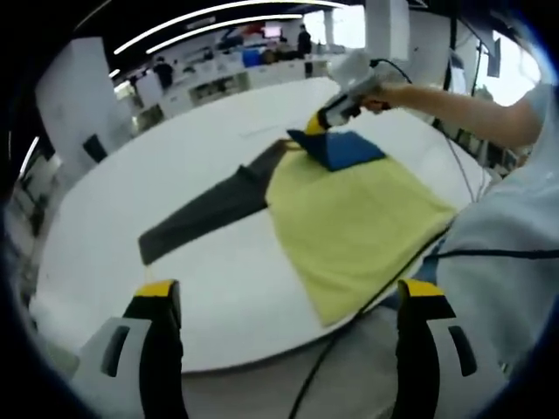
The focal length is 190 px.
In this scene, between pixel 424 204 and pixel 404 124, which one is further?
pixel 404 124

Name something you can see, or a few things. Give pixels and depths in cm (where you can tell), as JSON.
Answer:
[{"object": "white table", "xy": [231, 288], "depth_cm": 26.5}, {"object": "dark grey sleeve", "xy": [205, 209], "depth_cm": 37.5}, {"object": "blue sleeve", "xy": [345, 148], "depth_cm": 46.5}, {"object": "black cable", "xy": [326, 352]}]

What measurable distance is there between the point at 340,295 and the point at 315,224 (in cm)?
13.3

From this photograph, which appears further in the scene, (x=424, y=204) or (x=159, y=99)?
(x=159, y=99)

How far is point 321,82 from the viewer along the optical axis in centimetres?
98.5

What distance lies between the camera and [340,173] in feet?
1.334

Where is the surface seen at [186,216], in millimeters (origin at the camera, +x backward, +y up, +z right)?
(-368, -28, -224)

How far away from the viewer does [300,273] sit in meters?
0.272

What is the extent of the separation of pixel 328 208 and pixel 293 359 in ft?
0.883

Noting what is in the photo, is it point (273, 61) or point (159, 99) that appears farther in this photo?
point (273, 61)

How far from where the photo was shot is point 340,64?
22.2cm

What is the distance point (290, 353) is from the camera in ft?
0.643

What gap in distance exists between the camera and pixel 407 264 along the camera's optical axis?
0.254 metres

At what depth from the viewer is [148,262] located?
0.978 feet

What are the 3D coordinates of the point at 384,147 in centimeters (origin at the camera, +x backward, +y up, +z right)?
(-47.1, 16.8, 28.5)

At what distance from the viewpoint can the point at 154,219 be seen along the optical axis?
374 millimetres

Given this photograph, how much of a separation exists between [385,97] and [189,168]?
1.727 ft

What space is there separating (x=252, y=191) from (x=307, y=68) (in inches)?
160.92
